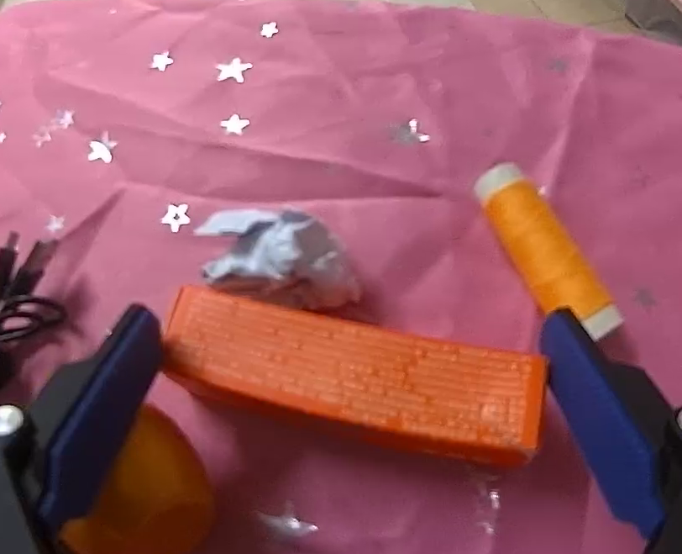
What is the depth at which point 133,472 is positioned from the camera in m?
0.095

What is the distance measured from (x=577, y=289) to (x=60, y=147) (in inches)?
7.81

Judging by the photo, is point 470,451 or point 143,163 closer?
point 470,451

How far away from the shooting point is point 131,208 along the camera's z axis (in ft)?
0.559

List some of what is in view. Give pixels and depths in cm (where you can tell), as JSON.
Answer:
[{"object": "pink star-print tablecloth", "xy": [425, 89], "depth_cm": 17.8}, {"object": "golden egg", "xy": [140, 501], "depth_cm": 9.4}, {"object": "orange box", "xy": [359, 373], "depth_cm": 11.3}, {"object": "orange thread spool", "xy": [548, 248]}, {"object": "crumpled grey-white paper", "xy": [286, 260], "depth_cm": 12.0}]

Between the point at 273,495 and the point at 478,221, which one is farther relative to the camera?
the point at 478,221

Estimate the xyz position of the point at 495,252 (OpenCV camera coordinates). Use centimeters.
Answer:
(4.5, -0.6, 14.8)

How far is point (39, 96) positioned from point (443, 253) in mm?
200

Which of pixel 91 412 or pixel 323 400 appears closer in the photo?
pixel 91 412

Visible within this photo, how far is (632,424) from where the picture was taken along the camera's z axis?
7.4 centimetres

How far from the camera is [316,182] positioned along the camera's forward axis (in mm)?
166

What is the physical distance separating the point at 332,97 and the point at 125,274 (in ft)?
0.318

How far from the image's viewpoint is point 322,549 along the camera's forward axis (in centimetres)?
11.8

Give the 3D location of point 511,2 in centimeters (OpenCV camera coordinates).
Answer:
(50.2, -77.6, 128.5)

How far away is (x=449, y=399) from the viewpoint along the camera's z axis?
0.356 feet

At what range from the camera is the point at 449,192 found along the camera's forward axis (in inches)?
6.24

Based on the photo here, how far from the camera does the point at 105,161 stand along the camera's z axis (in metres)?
0.182

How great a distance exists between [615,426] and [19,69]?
0.293m
